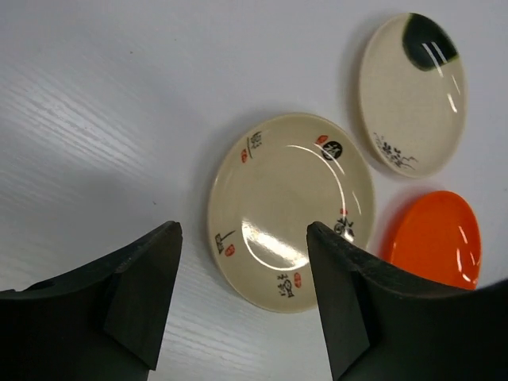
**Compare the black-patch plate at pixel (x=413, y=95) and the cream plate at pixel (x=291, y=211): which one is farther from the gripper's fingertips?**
black-patch plate

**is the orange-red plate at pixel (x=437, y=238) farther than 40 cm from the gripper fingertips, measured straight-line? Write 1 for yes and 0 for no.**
0

